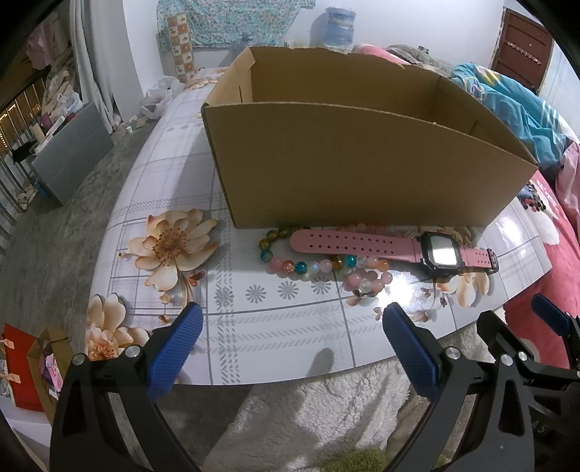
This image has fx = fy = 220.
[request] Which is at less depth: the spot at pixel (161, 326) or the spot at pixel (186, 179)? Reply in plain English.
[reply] Closer: the spot at pixel (161, 326)
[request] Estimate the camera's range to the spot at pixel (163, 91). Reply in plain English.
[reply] 115.6 cm, roughly.
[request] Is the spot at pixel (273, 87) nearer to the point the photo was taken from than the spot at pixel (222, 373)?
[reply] no
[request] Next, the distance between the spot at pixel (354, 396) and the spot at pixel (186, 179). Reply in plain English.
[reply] Just about 25.8 cm.
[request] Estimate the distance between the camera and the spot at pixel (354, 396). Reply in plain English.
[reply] Roughly 12.9 cm.
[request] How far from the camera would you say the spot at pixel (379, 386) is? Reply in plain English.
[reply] Approximately 13.1 cm.
